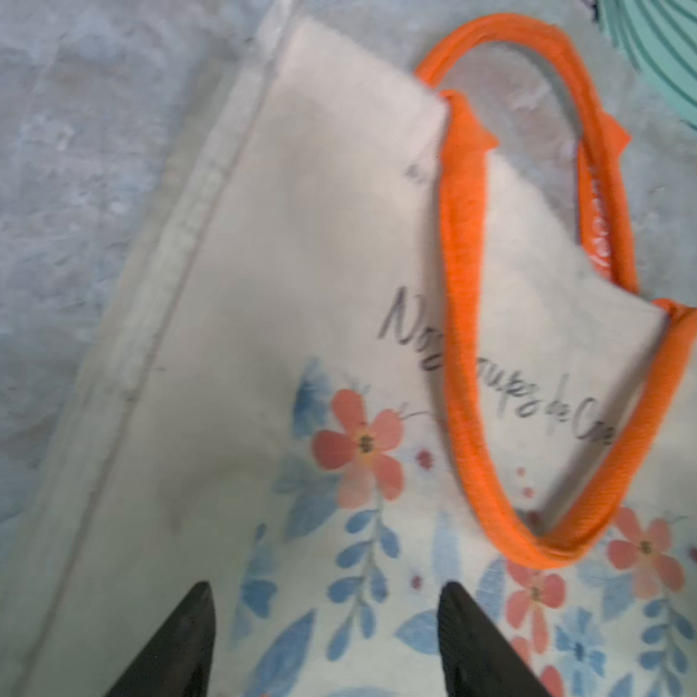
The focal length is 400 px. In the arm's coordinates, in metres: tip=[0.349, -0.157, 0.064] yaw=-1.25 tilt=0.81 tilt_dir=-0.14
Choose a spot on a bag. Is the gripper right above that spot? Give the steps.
Bag: pixel (283, 488)
Going straight down, the gripper lands at: (271, 556)
Gap right in the image ≈ 0.003 m
Gap up in the image ≈ 0.021 m
Image right, in the arm's axes = (cos(yaw), sin(yaw)) = (cos(-1.25), sin(-1.25)) = (0.315, -0.949)
Image up, in the arm's axes = (-sin(yaw), cos(yaw)) = (0.949, 0.315)
Move = gap right × image right + gap up × image up = 0.003 × (0.315, -0.949) + 0.021 × (0.949, 0.315) = (0.021, 0.004) m
Target = tip + move = (0.349, -0.157) + (0.021, 0.004) = (0.370, -0.153) m
Distance to move = √(0.021² + 0.004²) = 0.021 m
Lined up (within 0.02 m)? 0.021 ≥ 0.02, so no
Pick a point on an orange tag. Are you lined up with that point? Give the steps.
Orange tag: pixel (595, 228)
Going straight down, the gripper lands at: (271, 556)
Gap right in the image ≈ 0.212 m
Gap up in the image ≈ 0.167 m
Image right, in the arm's axes = (cos(yaw), sin(yaw)) = (cos(-1.25), sin(-1.25)) = (0.315, -0.949)
Image up, in the arm's axes = (-sin(yaw), cos(yaw)) = (0.949, 0.315)
Move = gap right × image right + gap up × image up = 0.212 × (0.315, -0.949) + 0.167 × (0.949, 0.315) = (0.225, -0.149) m
Target = tip + move = (0.349, -0.157) + (0.225, -0.149) = (0.574, -0.306) m
Distance to move = √(0.225² + (-0.149)²) = 0.270 m
Lined up (within 0.02 m)? 0.270 ≥ 0.02, so no
